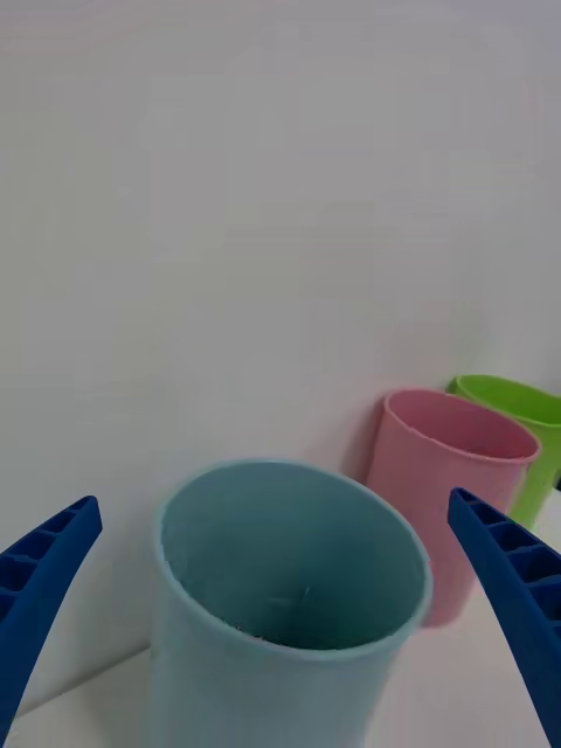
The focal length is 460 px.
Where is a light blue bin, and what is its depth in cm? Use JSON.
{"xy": [282, 655], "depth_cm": 20.4}
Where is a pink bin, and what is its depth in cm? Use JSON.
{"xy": [449, 468], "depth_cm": 43.6}
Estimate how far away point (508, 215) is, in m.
0.59
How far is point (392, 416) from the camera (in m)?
0.48
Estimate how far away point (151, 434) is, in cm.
34.8
